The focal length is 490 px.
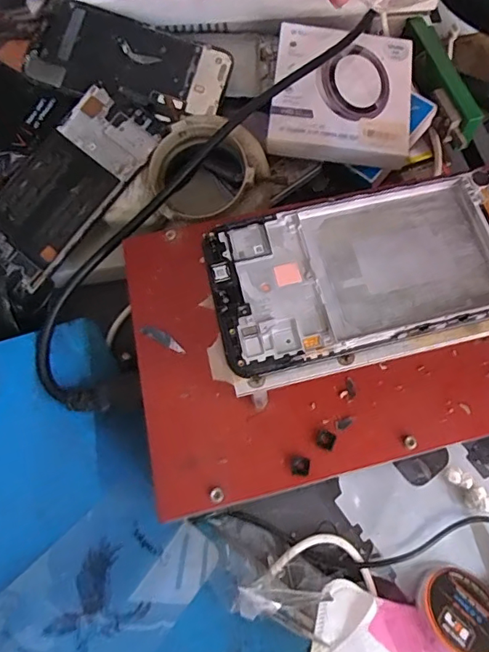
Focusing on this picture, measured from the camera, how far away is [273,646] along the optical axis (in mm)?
275

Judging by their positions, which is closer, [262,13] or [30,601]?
[30,601]

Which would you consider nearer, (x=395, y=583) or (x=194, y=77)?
(x=395, y=583)

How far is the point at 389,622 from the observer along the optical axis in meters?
0.281

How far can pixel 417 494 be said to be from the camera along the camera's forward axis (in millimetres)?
316

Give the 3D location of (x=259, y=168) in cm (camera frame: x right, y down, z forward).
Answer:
(1.1, -11.1, 33.7)

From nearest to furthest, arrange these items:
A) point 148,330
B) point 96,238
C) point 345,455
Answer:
point 345,455 → point 148,330 → point 96,238

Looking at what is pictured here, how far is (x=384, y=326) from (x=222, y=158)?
0.214 m

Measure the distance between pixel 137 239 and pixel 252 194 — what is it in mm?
87

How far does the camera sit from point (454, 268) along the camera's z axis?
0.726 ft

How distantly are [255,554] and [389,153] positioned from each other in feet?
0.927

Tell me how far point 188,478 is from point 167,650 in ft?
0.290

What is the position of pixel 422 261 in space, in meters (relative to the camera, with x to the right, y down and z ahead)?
(0.084, -0.031, 0.224)

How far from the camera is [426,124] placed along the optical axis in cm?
37.8

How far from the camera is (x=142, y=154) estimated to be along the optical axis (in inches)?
13.54

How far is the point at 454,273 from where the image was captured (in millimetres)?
220

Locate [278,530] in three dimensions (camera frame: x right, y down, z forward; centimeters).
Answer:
(2.2, 12.6, 31.8)

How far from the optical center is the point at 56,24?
1.222ft

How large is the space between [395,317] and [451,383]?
7.4 cm

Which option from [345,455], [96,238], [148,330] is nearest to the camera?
[345,455]

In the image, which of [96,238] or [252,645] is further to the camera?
[96,238]

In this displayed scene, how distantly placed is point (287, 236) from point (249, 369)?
0.067 m

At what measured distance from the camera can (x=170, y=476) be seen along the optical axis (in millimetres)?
257
